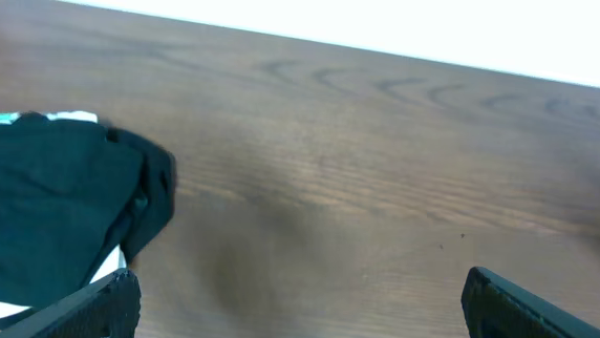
1. Where along the depth axis is point [519, 146], counting from the camera? Answer in inches. Number only.
22.2
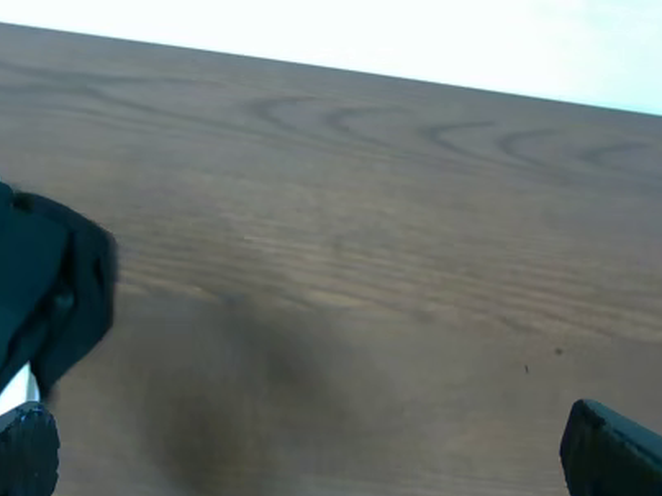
2. Where along the depth axis is point [490, 259], counting from the camera? Answer in inches. Number only.
20.2
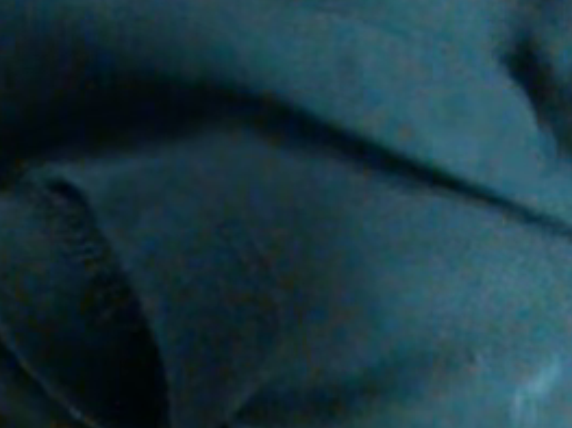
3. Where along the depth axis is point [481, 324], counting from the camera? Answer in inches. Number only.
6.6
